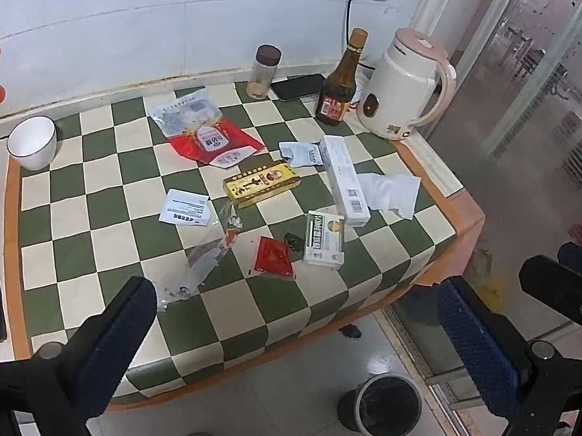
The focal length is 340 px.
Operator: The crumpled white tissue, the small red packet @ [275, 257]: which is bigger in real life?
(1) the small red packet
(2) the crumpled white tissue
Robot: (2) the crumpled white tissue
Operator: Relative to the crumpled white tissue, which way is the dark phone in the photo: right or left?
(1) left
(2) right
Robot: (1) left
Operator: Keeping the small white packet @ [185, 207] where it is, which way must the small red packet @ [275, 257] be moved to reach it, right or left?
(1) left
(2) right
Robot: (1) left
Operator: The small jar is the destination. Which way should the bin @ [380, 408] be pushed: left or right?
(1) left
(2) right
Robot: (1) left
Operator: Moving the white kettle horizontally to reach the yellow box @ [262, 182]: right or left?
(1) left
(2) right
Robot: (1) left
